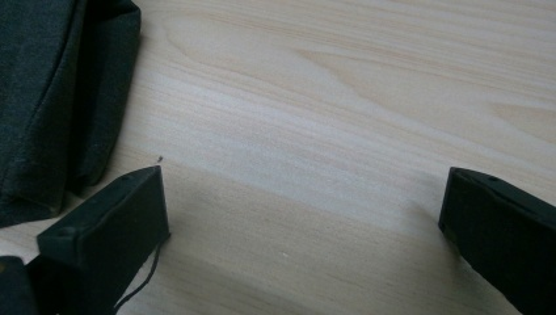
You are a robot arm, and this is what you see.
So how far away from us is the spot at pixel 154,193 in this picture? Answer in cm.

That's 7.7 cm.

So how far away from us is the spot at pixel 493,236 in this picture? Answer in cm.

That's 6.8 cm.

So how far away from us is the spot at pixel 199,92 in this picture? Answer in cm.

That's 12.6 cm.

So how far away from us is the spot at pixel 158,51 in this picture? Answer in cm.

That's 13.7 cm.

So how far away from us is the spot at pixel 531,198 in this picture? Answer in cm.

That's 6.5 cm.

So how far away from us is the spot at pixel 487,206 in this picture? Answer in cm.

That's 7.0 cm.

